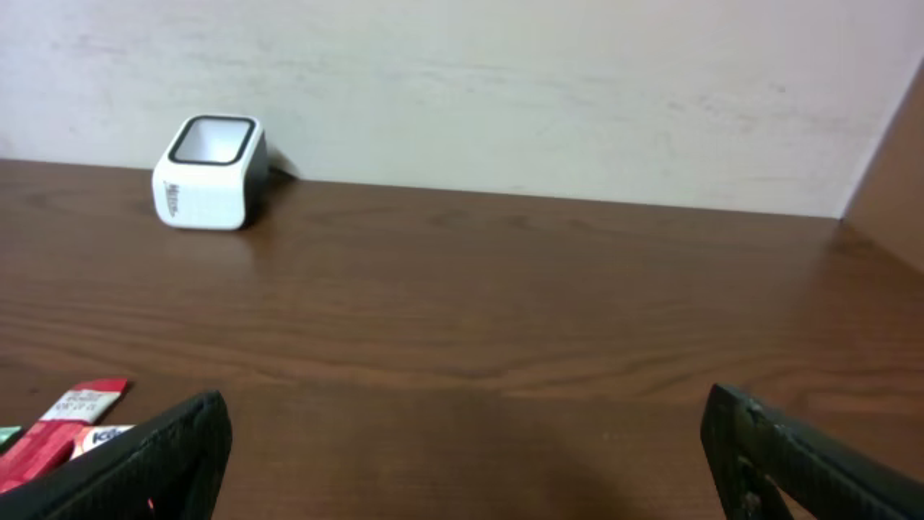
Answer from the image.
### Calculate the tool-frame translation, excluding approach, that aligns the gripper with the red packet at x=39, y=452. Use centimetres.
Left 22.3 centimetres / down 12.6 centimetres

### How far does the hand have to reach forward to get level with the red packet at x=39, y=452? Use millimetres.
108 millimetres

